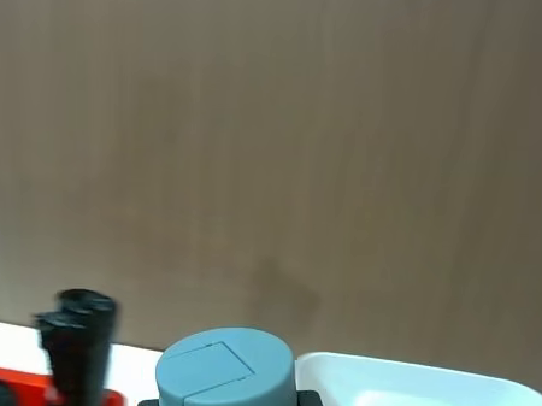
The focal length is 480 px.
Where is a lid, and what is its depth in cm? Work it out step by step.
Pixel: (224, 378)
Edge pixels: (160, 399), (294, 383)
Size in the image = sqrt((294 - 160)^2 + (399 - 383)^2) = 135 px
Real size ≈ 4.1 cm
Distance from the camera = focal length * real size / size in the image = 480 * 4.1 / 135 = 14.6 cm
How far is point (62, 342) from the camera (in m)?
0.324
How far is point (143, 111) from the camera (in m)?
0.454
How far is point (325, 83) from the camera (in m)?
0.414
